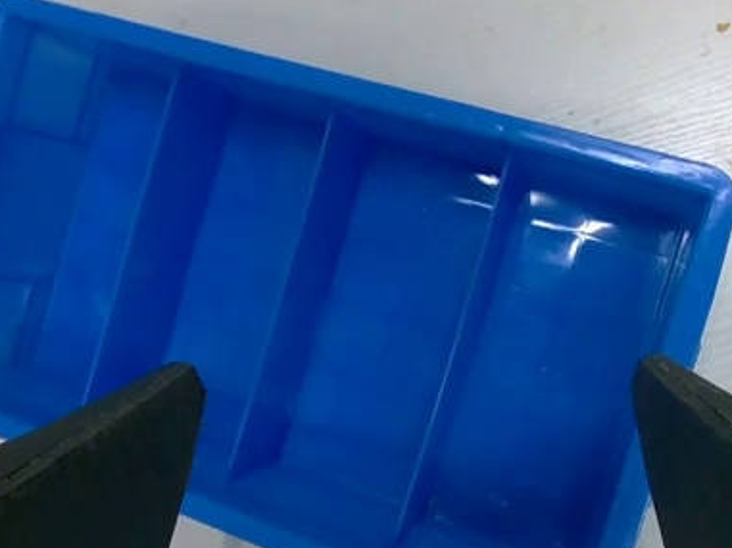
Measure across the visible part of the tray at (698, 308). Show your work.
Actual span: about 19.6 cm
Edge pixels: (241, 537), (370, 84)
Span in the image = sqrt((370 - 241)^2 + (537 - 84)^2) = 471 px
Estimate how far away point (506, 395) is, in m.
0.38
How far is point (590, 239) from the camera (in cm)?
36.9
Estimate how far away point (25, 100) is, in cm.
37.7
